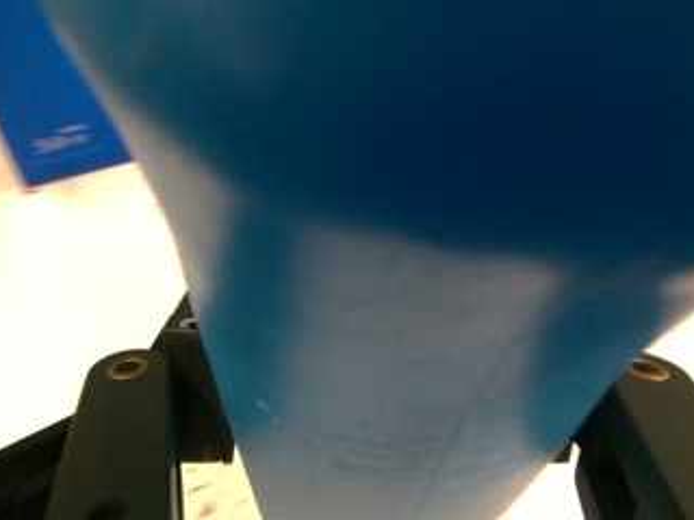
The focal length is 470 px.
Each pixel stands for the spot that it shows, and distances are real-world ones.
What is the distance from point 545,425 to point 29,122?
1.141 feet

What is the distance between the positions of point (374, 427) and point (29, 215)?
332 millimetres

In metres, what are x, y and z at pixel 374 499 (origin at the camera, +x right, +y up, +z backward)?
(0.004, -0.039, -0.076)

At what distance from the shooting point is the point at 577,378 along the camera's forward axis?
5.9cm

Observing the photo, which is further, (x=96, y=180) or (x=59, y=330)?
(x=96, y=180)

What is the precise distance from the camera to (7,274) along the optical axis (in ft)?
0.889

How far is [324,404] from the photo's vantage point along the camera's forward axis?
6.0cm

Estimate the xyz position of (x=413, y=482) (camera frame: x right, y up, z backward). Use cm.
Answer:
(1.0, -3.4, -7.2)

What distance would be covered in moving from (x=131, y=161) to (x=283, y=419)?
0.345 metres

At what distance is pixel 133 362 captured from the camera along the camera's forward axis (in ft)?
0.241

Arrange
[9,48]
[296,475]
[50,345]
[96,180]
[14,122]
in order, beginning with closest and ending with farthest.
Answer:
[296,475] → [50,345] → [9,48] → [14,122] → [96,180]

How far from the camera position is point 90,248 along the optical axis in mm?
290

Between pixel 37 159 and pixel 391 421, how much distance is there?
1.142ft

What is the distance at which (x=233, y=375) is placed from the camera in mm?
65

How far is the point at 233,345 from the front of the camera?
6.0 centimetres

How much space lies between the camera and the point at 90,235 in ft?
0.977

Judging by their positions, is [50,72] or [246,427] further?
[50,72]

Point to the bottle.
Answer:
(395, 269)
